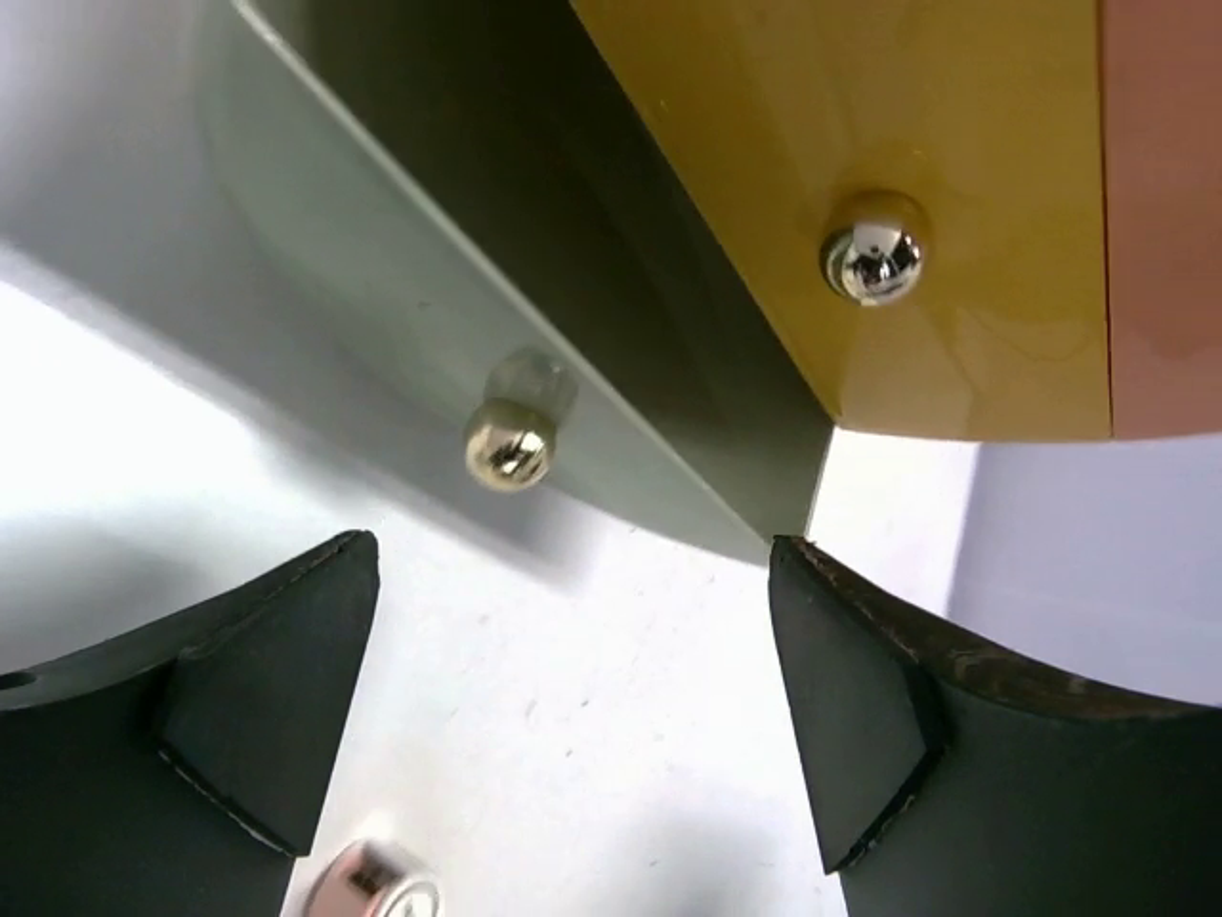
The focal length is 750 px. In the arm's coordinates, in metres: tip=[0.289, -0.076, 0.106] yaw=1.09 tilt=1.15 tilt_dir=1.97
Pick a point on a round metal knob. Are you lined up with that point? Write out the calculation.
Round metal knob: pixel (510, 438)
Going straight down, the gripper lands at: (291, 505)
Error right in the image ≈ 0.017 m
Error up in the image ≈ 0.020 m
Image right, in the arm's axes = (cos(yaw), sin(yaw)) = (cos(1.09), sin(1.09)) = (0.462, 0.887)
Image up, in the arm's axes = (-sin(yaw), cos(yaw)) = (-0.887, 0.462)
Move = error right × image right + error up × image up = 0.017 × (0.462, 0.887) + 0.020 × (-0.887, 0.462) = (-0.010, 0.024) m
Target = tip + move = (0.289, -0.076) + (-0.010, 0.024) = (0.279, -0.052) m
Length of the move = √((-0.010)² + 0.024²) = 0.026 m
Lined up (within 0.02 m)? 0.026 ≥ 0.02, so no
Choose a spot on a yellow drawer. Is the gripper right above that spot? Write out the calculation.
Yellow drawer: pixel (787, 106)
Going straight down, the gripper lands at: (291, 505)
Error right in the image ≈ 0.020 m
Error up in the image ≈ 0.084 m
Image right, in the arm's axes = (cos(yaw), sin(yaw)) = (cos(1.09), sin(1.09)) = (0.462, 0.887)
Image up, in the arm's axes = (-sin(yaw), cos(yaw)) = (-0.887, 0.462)
Move = error right × image right + error up × image up = 0.020 × (0.462, 0.887) + 0.084 × (-0.887, 0.462) = (-0.065, 0.057) m
Target = tip + move = (0.289, -0.076) + (-0.065, 0.057) = (0.224, -0.019) m
Length of the move = √((-0.065)² + 0.057²) = 0.086 m
Lined up (within 0.02 m)? 0.086 ≥ 0.02, so no
